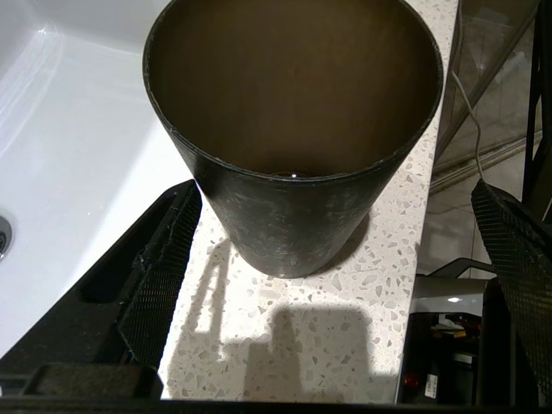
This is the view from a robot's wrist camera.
<question>Looking at this photo, is the spot at pixel (240, 335) or the spot at pixel (52, 135) farther from where the picture was taken?</question>
<answer>The spot at pixel (52, 135).</answer>
<question>From where the camera is, is the spot at pixel (441, 302) the more distant one compared to the spot at pixel (228, 85)? (Y/N)</question>
<answer>Y.</answer>
<question>Let me know the depth of the spot at pixel (138, 238). Give it in millimetres. Roughly is fine.</question>
<answer>98 millimeters.</answer>
<question>What's the spatial distance between the spot at pixel (51, 386) and the spot at pixel (228, 85) in millimetres? Roughly is fine.</question>
<answer>101 millimeters.</answer>
<question>What depth would a depth sensor at the camera report for the spot at pixel (51, 386) in millimetres? Roughly is fine.</question>
<answer>64 millimeters.</answer>
<question>I want to know how far the spot at pixel (249, 213) is from the camera. Give it in millimetres. Roughly is fine.</question>
<answer>107 millimeters.</answer>
<question>how far between the spot at pixel (441, 302) and the spot at pixel (240, 335)
Give it in millimetres. Roughly is fine.</question>
<answer>722 millimeters.</answer>
